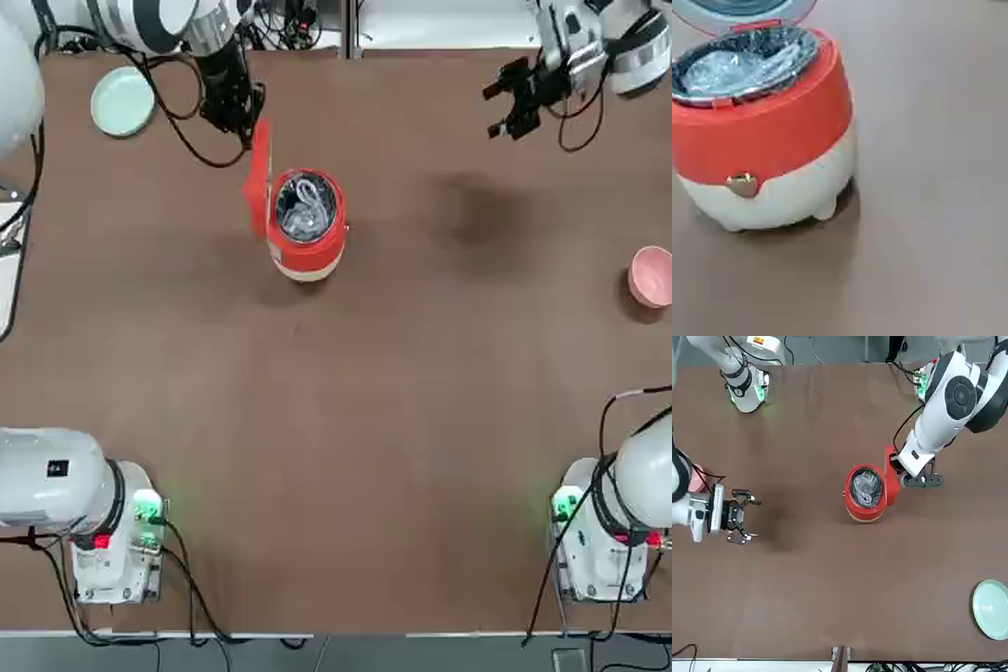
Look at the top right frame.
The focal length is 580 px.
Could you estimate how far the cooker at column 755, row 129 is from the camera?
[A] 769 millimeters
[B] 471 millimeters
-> B
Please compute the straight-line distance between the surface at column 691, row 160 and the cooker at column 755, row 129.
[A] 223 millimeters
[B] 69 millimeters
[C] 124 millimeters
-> B
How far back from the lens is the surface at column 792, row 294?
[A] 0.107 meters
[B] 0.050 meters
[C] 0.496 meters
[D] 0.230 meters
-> C
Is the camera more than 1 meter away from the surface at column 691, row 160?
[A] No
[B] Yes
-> A
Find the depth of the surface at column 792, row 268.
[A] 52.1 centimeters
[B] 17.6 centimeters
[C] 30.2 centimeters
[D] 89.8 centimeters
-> A
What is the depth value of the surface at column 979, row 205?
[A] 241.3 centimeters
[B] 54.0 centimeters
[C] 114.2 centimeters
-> B
